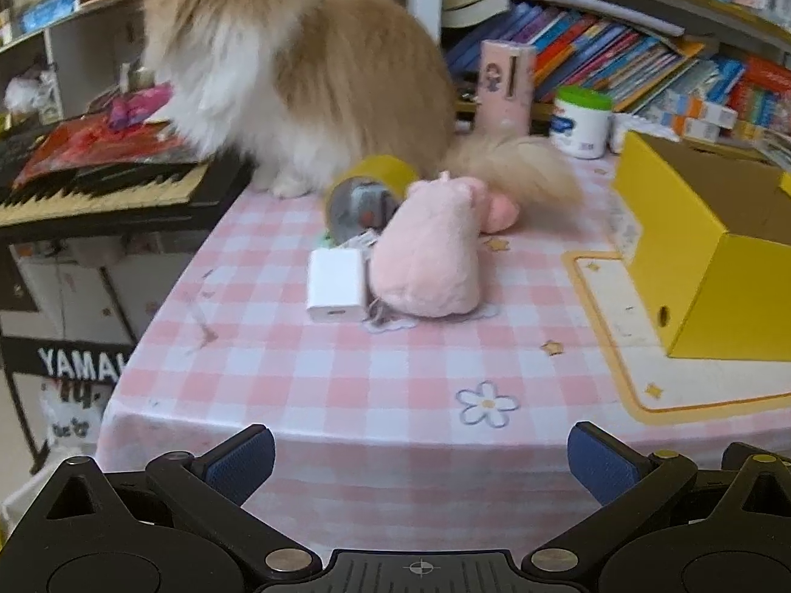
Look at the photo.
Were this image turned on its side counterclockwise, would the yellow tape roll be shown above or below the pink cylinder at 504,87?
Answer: Below.
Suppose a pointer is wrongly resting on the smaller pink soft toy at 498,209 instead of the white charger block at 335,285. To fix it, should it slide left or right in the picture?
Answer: Left.
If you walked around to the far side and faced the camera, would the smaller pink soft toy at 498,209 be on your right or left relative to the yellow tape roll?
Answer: Left.
